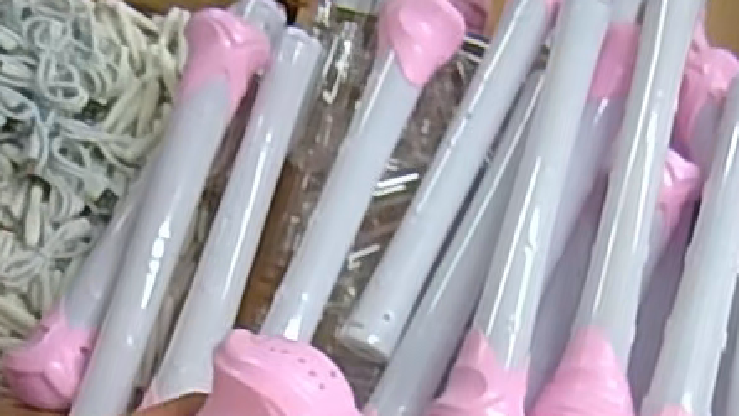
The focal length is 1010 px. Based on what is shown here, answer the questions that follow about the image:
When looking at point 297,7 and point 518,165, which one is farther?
point 297,7

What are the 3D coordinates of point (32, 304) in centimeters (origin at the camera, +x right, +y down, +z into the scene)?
(-21.6, 6.2, 65.0)

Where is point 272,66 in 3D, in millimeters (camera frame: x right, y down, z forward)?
(-62, -90, 659)

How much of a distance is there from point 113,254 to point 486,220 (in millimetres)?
224

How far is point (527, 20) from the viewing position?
65.0cm

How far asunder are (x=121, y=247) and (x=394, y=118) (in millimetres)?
182

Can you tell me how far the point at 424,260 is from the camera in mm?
596

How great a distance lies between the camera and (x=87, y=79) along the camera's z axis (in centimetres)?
70.7

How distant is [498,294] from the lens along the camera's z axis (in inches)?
21.26

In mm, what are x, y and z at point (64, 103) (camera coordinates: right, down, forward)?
(-206, -70, 697)

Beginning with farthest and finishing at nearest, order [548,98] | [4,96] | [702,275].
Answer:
[4,96] → [548,98] → [702,275]

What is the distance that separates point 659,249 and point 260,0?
32.0 cm

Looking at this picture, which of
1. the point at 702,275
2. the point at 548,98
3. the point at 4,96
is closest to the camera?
the point at 702,275

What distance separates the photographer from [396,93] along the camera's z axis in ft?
2.060

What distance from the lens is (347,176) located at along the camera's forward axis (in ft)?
1.983

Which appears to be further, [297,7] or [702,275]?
[297,7]

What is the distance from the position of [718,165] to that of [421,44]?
0.193 m

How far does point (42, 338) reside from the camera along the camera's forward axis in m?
0.584

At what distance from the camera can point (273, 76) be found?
658mm

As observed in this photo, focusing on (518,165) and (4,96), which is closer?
(518,165)

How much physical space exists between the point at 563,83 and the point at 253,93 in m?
0.196

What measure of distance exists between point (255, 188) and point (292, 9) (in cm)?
18.0

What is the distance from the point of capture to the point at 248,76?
63.8cm
